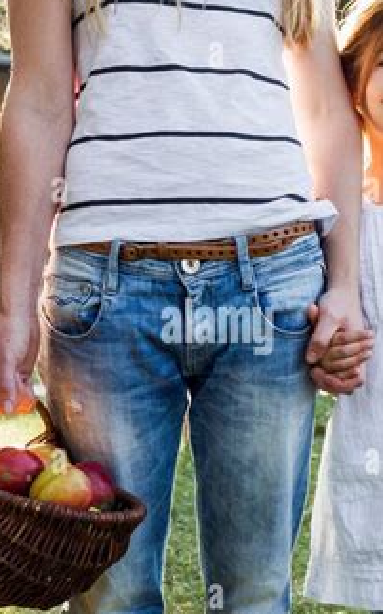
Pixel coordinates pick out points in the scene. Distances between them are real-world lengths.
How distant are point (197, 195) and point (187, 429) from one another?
537 millimetres

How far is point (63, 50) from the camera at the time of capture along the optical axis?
232 centimetres

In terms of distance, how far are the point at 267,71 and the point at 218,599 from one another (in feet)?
2.83

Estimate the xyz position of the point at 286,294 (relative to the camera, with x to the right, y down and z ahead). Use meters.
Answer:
(0.15, -0.02, 2.27)

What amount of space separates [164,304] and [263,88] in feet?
1.24

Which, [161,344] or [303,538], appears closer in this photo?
[161,344]

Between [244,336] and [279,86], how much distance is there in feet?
1.34

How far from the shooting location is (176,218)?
2.22 metres

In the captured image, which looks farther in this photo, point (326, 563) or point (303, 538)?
point (303, 538)

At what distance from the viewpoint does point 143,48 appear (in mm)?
2263

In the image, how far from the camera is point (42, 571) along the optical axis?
2076 millimetres

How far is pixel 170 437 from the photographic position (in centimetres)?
234

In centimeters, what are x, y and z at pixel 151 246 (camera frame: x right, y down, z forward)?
(-6, -9, 222)

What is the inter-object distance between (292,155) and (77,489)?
0.63m

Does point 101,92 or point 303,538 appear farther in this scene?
point 303,538

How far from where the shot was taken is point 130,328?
2.22 m

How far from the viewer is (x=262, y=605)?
2.35m

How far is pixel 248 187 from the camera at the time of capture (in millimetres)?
2242

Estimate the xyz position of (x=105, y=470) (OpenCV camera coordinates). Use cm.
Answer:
(-13, 25, 227)

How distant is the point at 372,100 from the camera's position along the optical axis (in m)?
2.58

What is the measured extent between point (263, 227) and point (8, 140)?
0.43 metres
